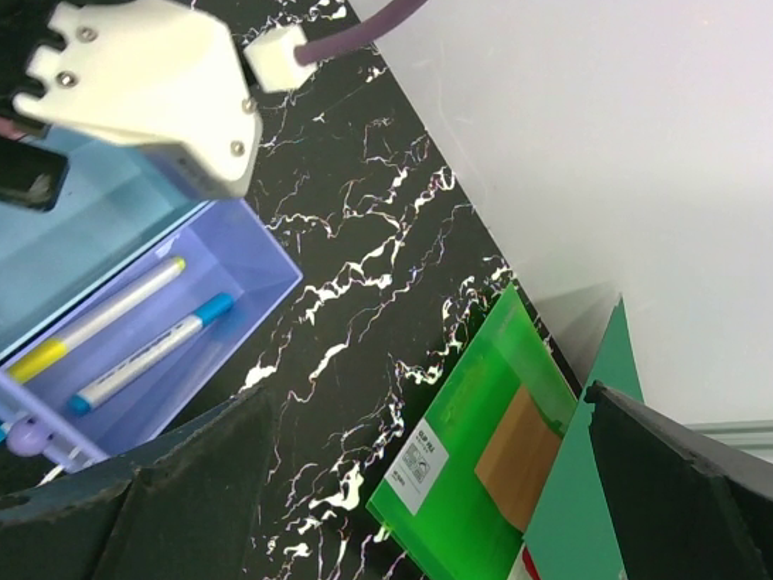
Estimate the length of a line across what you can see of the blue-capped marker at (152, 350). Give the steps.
True size: about 12.2 cm
Edge pixels: (73, 409), (229, 295)
Apparent size = sqrt((229 - 73)^2 + (409 - 295)^2) = 193 px
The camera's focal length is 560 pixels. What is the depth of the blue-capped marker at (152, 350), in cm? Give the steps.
Distance = focal length * true size / apparent size = 560 * 12.2 / 193 = 35.4 cm
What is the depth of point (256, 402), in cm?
13.7
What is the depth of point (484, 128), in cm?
58.5
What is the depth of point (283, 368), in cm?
43.6
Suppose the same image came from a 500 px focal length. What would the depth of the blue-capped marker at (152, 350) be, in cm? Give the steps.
Distance = focal length * true size / apparent size = 500 * 12.2 / 193 = 31.6 cm
